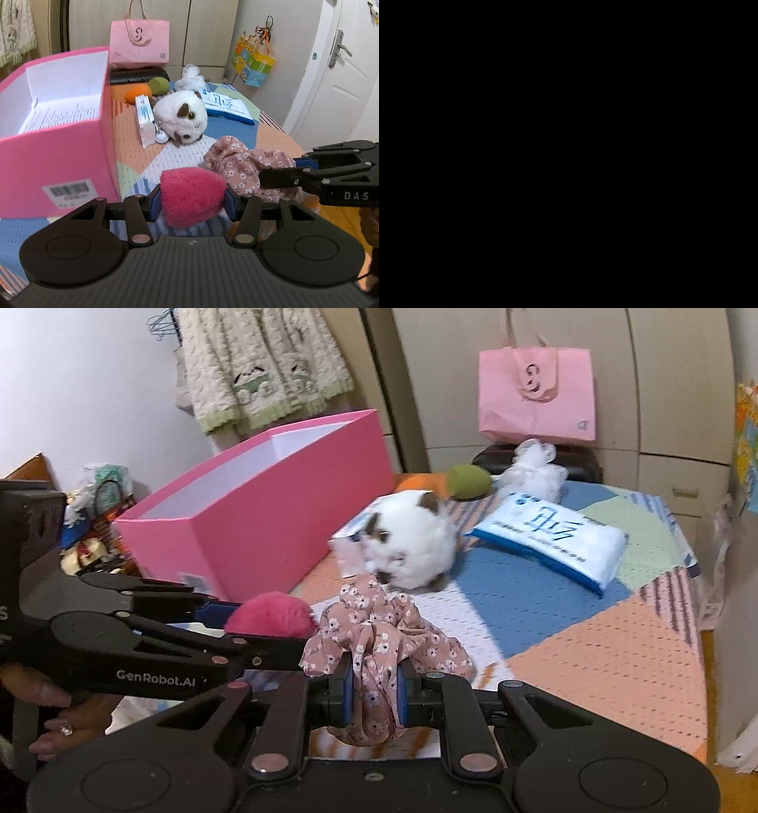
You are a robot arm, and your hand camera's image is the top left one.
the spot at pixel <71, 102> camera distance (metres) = 0.30
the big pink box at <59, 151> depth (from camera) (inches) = 4
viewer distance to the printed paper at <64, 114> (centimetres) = 27
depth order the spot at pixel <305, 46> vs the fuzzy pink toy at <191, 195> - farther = spot at pixel <305, 46>
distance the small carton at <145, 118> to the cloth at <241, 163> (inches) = 5
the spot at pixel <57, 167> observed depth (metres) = 0.10
